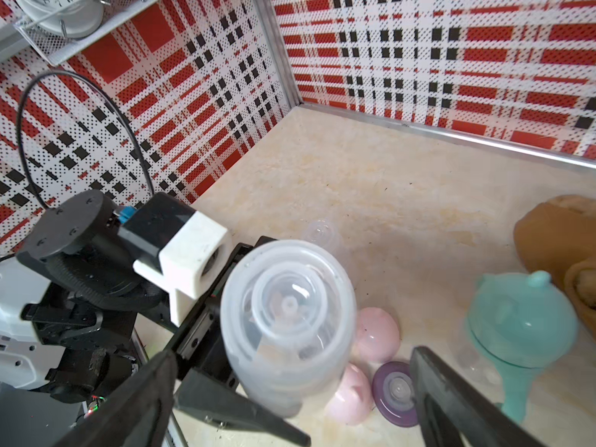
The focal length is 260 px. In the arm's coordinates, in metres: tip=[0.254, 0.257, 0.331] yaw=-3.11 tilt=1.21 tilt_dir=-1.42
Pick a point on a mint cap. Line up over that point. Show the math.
Mint cap: pixel (519, 318)
Going straight down, the gripper lands at: (367, 444)
Offset right in the image ≈ 0.142 m
Offset up in the image ≈ 0.059 m
Image right, in the arm's axes = (cos(yaw), sin(yaw)) = (cos(-3.11), sin(-3.11)) = (-1.000, -0.032)
Image up, in the arm's axes = (-sin(yaw), cos(yaw)) = (0.032, -1.000)
Move = offset right · image right + offset up · image up = 0.142 · (-1.000, -0.032) + 0.059 · (0.032, -1.000) = (-0.140, -0.064) m
New position = tip + move = (0.254, 0.257) + (-0.140, -0.064) = (0.114, 0.193) m
Length of the move = √((-0.140)² + (-0.064)²) = 0.154 m
Lined up already (within 0.02 m)? 0.154 ≥ 0.02, so no
